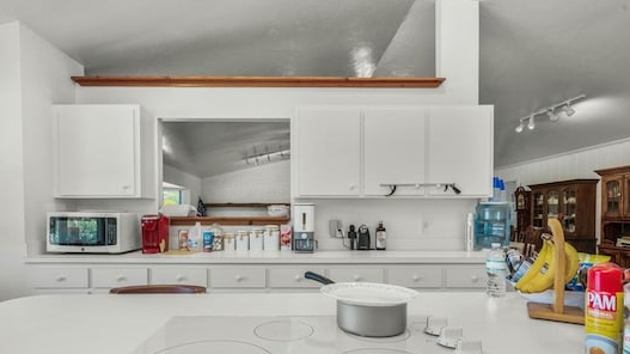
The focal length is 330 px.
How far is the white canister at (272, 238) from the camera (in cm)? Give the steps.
Opposite edges: (271, 225), (271, 251)
Physical span ≈ 21.0 cm
Apparent span = 251 - 225 = 26 px
Depth = focal length · physical span / apparent span = 330 · 21.0 / 26 = 266.5 cm
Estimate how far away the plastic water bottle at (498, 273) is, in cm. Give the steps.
Opposite edges: (495, 244), (498, 297)
Physical span ≈ 18.9 cm
Apparent span = √((498 - 495)² + (297 - 244)²) = 53 px
Depth = focal length · physical span / apparent span = 330 · 18.9 / 53 = 117.7 cm
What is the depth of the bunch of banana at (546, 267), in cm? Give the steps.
Opposite edges: (566, 241), (531, 294)
Physical span ≈ 18.5 cm
Apparent span = √((566 - 531)² + (294 - 241)²) = 64 px
Depth = focal length · physical span / apparent span = 330 · 18.5 / 64 = 95.4 cm
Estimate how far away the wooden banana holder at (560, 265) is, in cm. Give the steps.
Opposite edges: (556, 218), (555, 321)
Physical span ≈ 28.3 cm
Apparent span = √((556 - 555)² + (321 - 218)²) = 103 px
Depth = focal length · physical span / apparent span = 330 · 28.3 / 103 = 90.7 cm
